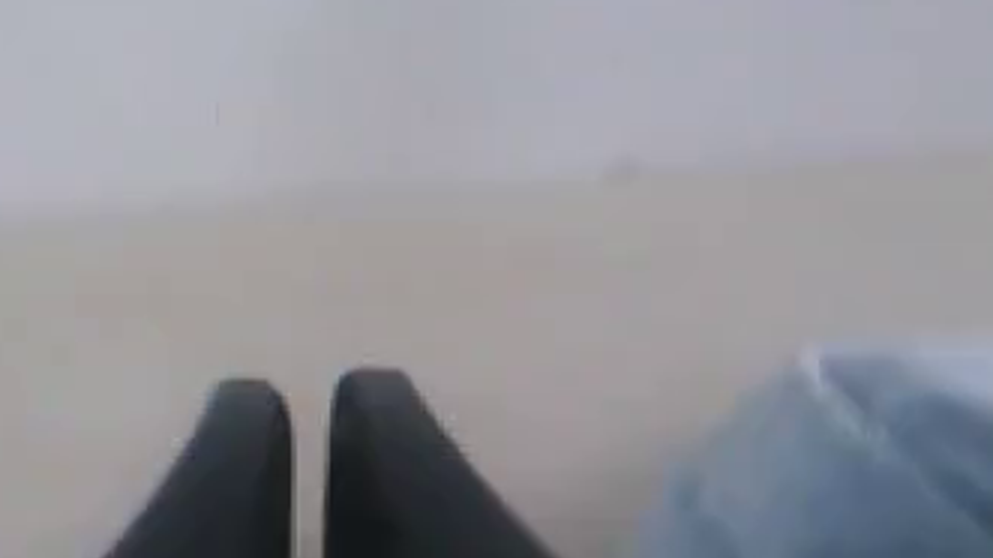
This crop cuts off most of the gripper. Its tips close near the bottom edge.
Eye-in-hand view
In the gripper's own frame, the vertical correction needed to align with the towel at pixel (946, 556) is 8 inches down.
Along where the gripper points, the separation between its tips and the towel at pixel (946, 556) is 11 inches.
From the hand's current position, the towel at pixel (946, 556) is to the right.
